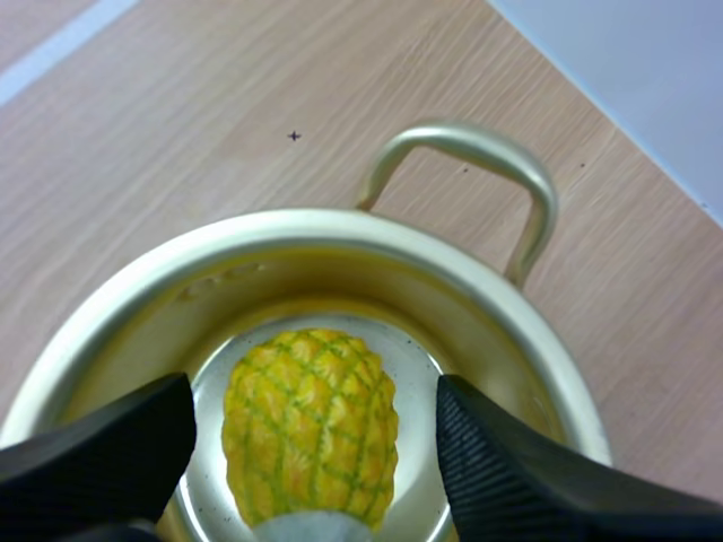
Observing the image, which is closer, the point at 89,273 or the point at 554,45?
the point at 89,273

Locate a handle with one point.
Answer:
(475,154)

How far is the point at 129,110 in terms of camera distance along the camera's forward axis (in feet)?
0.642

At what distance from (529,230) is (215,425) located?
0.158 meters

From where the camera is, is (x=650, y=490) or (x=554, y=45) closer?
(x=650, y=490)

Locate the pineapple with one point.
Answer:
(311,425)

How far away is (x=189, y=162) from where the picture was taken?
19.4cm

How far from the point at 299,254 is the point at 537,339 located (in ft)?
0.227

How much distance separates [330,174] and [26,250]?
0.135 metres

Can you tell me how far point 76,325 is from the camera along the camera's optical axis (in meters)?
0.113

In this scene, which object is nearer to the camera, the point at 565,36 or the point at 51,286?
the point at 51,286

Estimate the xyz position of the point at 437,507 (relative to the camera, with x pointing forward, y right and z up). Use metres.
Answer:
(0.178, 0.030, -0.095)

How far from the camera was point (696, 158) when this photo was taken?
20.4 cm

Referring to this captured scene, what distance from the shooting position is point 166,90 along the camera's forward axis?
198 millimetres

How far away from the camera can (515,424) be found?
0.085 m

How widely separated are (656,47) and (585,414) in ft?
0.647

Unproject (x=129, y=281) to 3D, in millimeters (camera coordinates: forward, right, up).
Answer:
(115, -62, -2)

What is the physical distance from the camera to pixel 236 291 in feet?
0.485

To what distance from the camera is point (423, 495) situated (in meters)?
0.179
